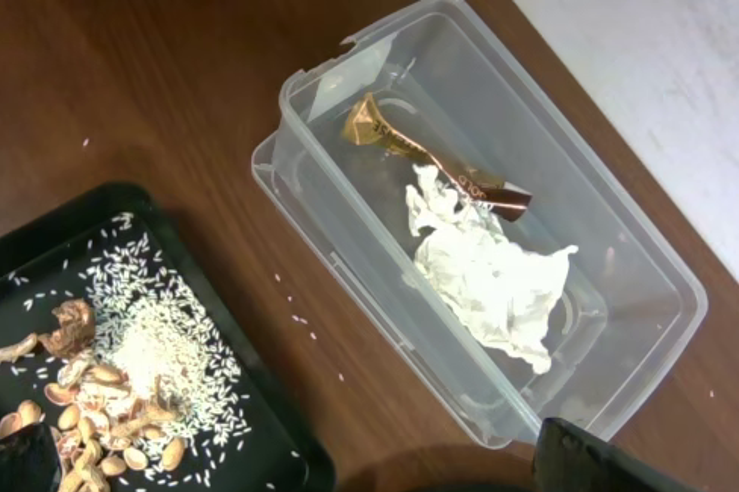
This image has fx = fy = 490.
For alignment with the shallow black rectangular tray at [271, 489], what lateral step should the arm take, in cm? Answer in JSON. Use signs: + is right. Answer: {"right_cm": -2.1}
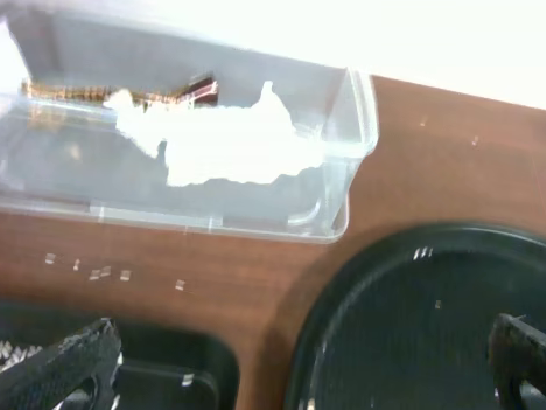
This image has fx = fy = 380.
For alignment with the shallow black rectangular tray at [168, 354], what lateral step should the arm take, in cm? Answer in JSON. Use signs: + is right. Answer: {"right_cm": -8.2}
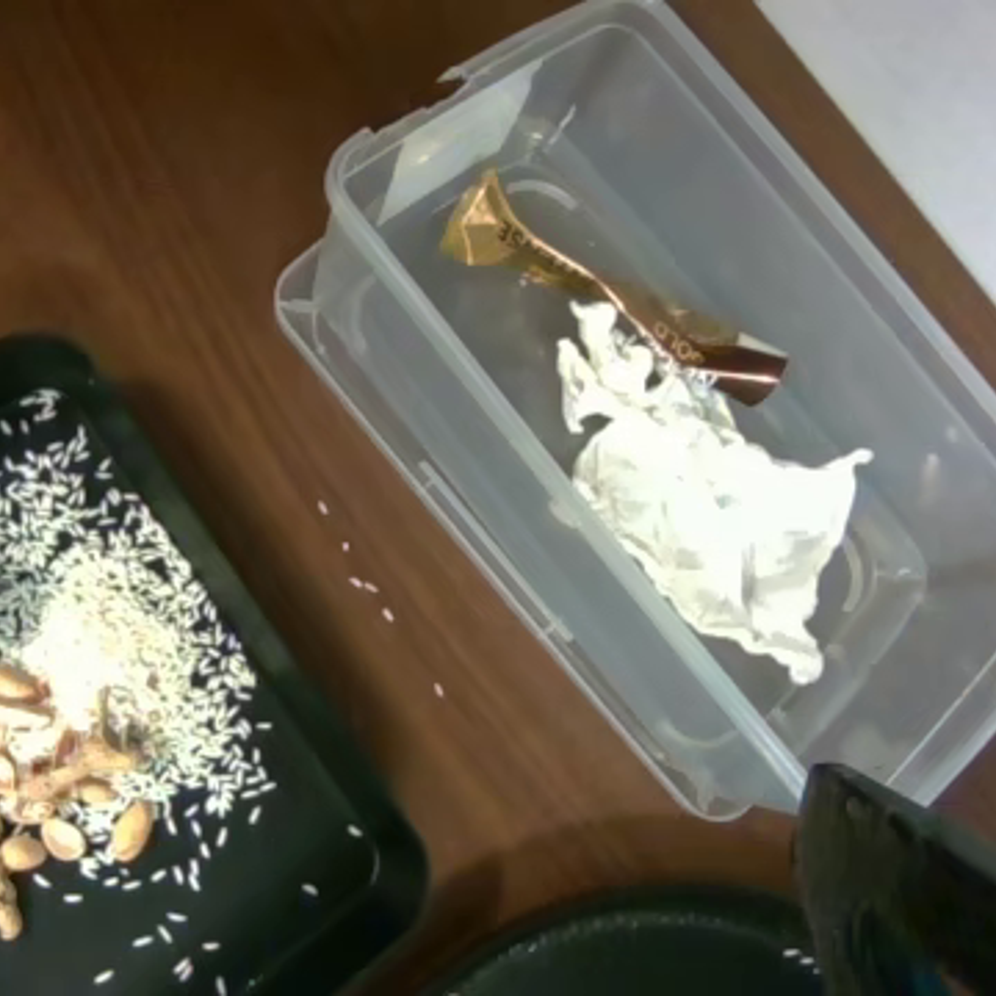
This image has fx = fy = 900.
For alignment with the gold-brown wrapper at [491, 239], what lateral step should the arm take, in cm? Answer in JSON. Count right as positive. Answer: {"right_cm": 5.8}
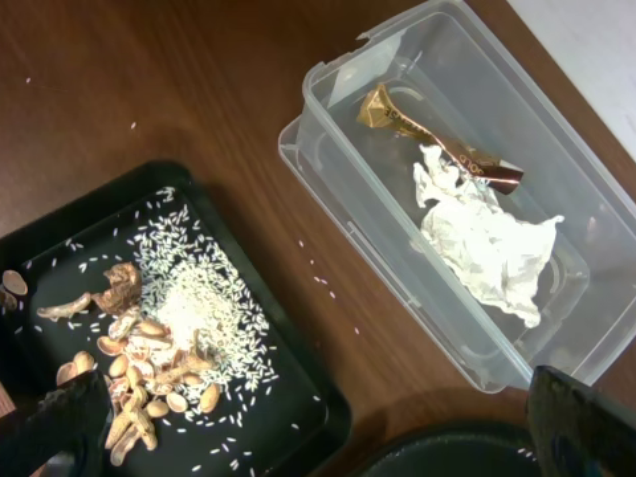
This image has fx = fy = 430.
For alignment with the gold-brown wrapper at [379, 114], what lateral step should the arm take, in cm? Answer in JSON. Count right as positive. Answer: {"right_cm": 5.5}
